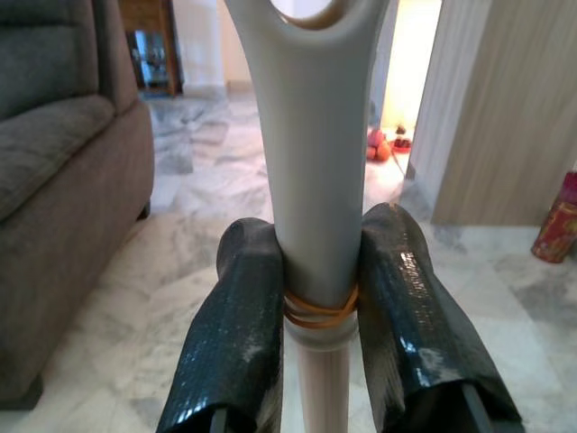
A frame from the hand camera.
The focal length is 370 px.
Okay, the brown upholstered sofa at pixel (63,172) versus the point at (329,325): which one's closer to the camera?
The point at (329,325).

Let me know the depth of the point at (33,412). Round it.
34in.

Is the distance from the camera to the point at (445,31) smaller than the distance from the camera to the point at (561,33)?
Nope.

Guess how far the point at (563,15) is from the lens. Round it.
40in.

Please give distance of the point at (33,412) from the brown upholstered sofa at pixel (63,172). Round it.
22in.

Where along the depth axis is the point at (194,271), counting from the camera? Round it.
50in.

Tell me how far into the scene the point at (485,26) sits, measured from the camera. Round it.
42in.

